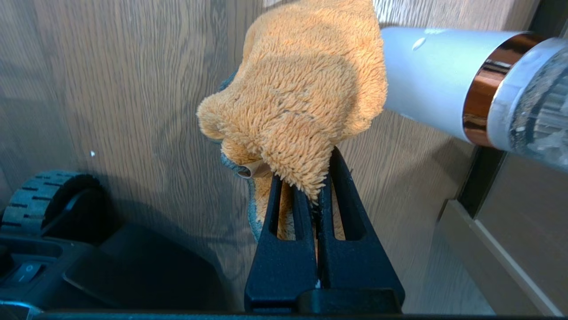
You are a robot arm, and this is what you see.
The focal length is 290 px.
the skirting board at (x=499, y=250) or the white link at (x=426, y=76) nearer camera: the white link
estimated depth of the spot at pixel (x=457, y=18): 35 cm
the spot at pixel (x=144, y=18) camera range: 36 cm
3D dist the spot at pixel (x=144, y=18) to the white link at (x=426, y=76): 34 cm
